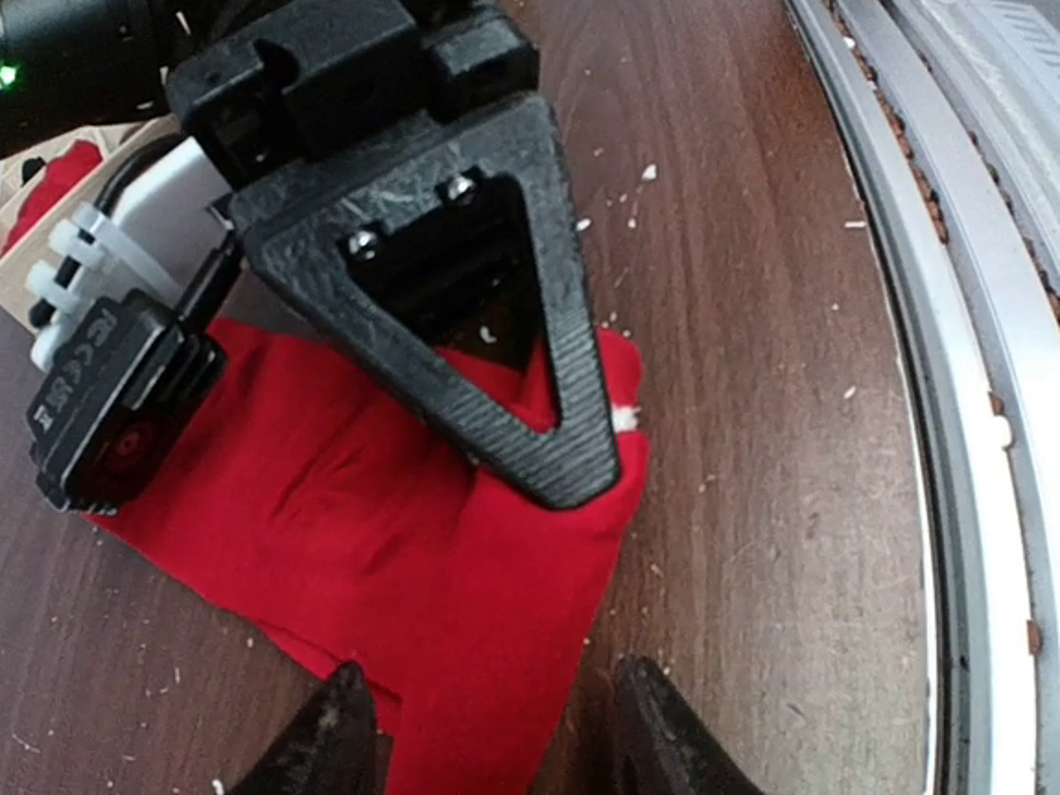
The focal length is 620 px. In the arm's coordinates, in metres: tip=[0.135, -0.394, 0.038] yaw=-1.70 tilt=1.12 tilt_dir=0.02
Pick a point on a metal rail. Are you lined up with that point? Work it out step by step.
Metal rail: at (959, 318)
Where the gripper would land if it went straight down: (515, 696)
Offset right in the image ≈ 0.119 m
Offset up in the image ≈ 0.075 m
Image right, in the arm's axes = (cos(yaw), sin(yaw)) = (cos(-1.70), sin(-1.70)) = (-0.129, -0.992)
Image up, in the arm's axes = (-sin(yaw), cos(yaw)) = (0.992, -0.129)
Move = offset right * image right + offset up * image up = 0.119 * (-0.129, -0.992) + 0.075 * (0.992, -0.129) = (0.059, -0.128) m
New position = tip + move = (0.135, -0.394) + (0.059, -0.128) = (0.194, -0.522) m
Length of the move = sqrt(0.059^2 + (-0.128)^2) = 0.141 m
Lined up (within 0.02 m)? 0.141 >= 0.02, so no
